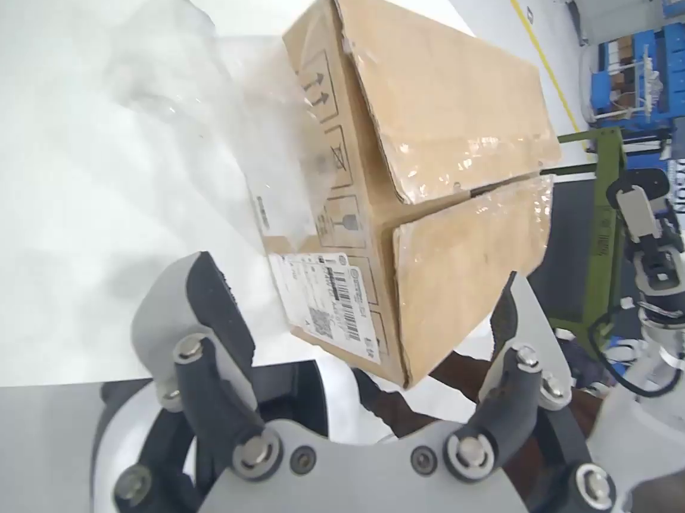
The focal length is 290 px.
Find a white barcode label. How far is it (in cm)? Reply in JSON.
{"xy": [320, 288], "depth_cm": 22.9}
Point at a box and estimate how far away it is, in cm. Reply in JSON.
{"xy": [426, 113], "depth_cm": 17.2}
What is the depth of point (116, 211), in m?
0.21
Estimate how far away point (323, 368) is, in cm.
71.1
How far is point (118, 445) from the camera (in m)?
0.44
